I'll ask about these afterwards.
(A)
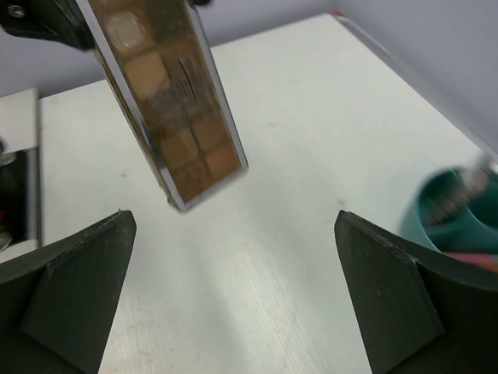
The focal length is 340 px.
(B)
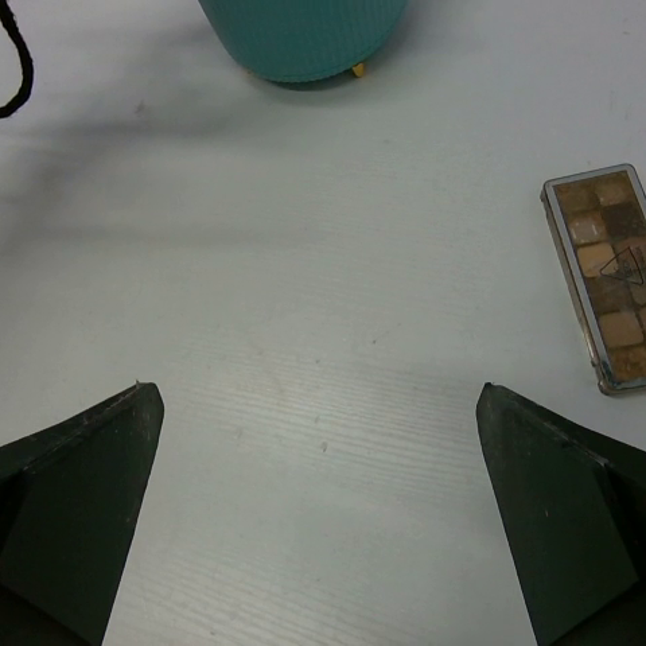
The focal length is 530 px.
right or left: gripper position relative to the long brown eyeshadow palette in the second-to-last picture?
right
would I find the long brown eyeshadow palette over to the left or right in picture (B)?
right
